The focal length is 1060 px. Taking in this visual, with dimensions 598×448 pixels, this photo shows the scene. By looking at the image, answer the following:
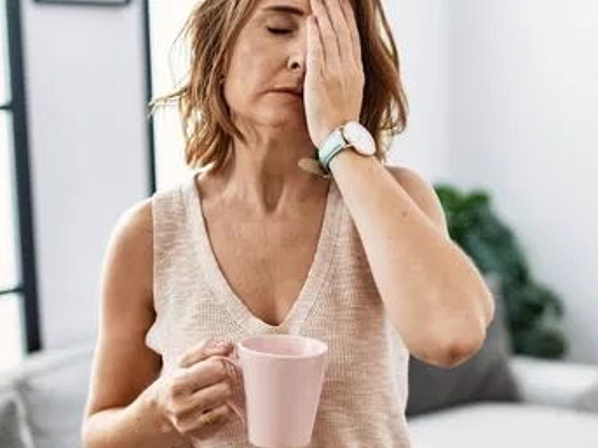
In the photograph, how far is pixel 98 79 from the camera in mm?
2679

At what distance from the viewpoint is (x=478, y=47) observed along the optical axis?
4.06m

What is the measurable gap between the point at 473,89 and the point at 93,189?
189 cm

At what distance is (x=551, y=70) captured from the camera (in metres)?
3.88

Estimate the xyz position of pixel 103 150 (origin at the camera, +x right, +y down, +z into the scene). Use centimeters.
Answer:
(-50, -19, 270)

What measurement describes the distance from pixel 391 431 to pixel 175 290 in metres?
0.25

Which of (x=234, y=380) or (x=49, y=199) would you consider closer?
(x=234, y=380)

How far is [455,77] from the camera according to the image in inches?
163

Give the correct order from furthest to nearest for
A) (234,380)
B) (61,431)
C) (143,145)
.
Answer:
(143,145), (61,431), (234,380)

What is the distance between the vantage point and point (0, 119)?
8.26 ft

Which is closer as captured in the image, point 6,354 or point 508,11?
point 6,354

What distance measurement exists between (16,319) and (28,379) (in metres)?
0.30

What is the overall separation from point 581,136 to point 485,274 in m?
0.61

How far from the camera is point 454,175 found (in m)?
4.18

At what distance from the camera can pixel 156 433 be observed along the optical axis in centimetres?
97

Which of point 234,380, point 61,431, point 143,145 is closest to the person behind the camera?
point 234,380

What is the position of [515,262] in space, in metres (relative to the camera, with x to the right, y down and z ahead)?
(0.79, 0.14, 3.85)

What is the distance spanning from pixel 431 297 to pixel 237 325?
18 centimetres

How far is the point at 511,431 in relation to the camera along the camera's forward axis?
296 cm

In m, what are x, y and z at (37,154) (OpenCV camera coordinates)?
(-0.62, -0.17, 2.53)

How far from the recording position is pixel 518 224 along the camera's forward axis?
404cm

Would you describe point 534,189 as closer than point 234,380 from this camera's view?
No

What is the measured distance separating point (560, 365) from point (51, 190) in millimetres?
1812
